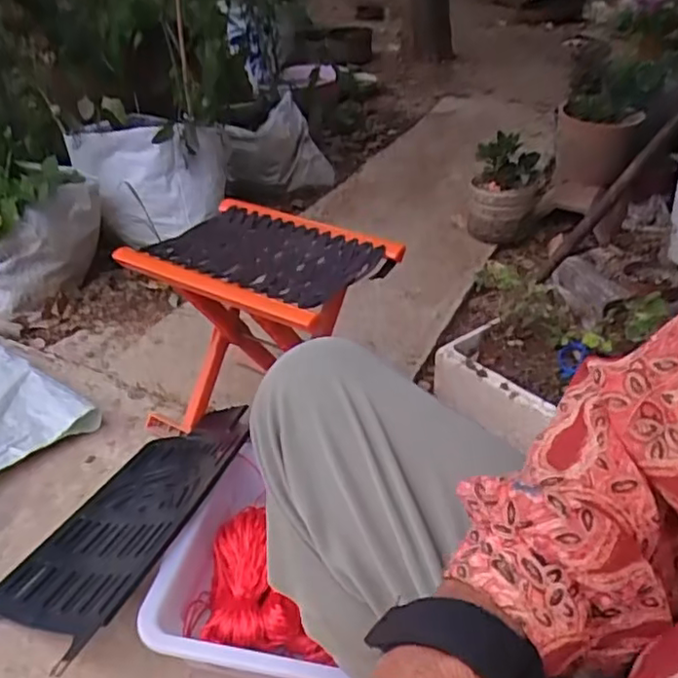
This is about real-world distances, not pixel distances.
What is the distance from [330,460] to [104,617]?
41.1 centimetres

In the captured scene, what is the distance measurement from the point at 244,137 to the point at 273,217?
3.129 feet

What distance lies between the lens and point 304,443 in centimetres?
41.8

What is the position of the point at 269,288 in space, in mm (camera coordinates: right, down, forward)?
(-91, -66, 830)

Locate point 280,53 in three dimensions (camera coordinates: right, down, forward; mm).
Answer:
(-201, -977, 2159)

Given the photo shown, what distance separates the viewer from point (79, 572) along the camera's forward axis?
772mm

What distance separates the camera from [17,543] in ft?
2.819

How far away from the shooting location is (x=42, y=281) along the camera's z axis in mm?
1396

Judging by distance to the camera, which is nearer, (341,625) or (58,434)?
(341,625)

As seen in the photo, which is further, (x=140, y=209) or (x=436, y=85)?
(x=436, y=85)

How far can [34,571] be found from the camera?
810 mm

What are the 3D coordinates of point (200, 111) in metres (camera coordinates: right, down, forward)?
(-0.356, -0.583, 1.621)

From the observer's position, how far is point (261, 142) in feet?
6.215

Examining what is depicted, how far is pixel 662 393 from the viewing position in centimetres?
27.8

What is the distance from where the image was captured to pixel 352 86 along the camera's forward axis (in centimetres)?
277.8

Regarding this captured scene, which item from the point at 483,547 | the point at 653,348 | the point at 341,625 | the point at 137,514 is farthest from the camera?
the point at 137,514

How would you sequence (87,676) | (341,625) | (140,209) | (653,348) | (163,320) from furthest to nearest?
(140,209) → (163,320) → (87,676) → (341,625) → (653,348)

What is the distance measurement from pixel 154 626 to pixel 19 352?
0.795 m

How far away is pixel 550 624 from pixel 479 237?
142.6 centimetres

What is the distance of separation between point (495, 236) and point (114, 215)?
937mm

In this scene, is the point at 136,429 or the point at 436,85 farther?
the point at 436,85

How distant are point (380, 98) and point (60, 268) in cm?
175.0

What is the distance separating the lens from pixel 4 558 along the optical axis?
2.762 feet
